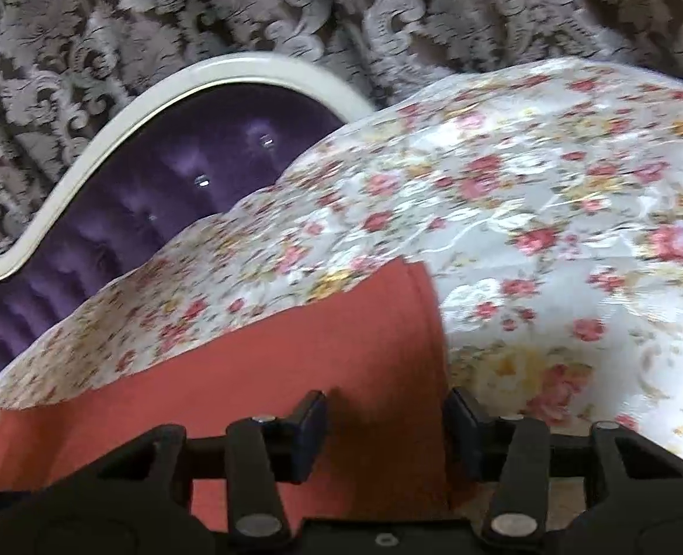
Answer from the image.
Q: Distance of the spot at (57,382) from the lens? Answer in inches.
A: 16.4 in
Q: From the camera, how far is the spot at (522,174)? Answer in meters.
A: 0.244 m
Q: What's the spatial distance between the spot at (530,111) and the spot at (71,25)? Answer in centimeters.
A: 66.7 cm
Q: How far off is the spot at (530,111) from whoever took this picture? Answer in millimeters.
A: 308 mm
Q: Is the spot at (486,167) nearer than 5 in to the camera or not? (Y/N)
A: N
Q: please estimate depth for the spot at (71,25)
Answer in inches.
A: 19.7 in
